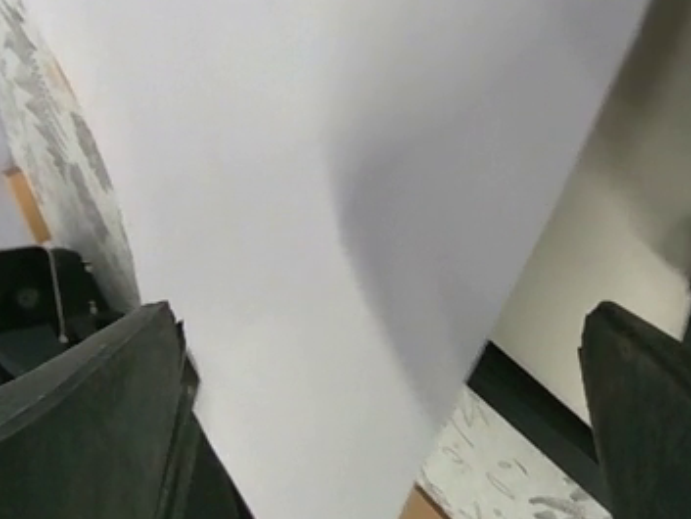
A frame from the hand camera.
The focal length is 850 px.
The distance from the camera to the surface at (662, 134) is 152 mm.
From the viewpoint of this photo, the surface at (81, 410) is 104 mm away.
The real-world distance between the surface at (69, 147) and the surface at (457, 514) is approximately 396 mm.
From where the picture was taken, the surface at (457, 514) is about 327 mm away.
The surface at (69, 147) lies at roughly 594 mm from the camera.
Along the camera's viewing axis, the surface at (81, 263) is 729 mm out.
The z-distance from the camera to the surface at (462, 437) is 293 mm.
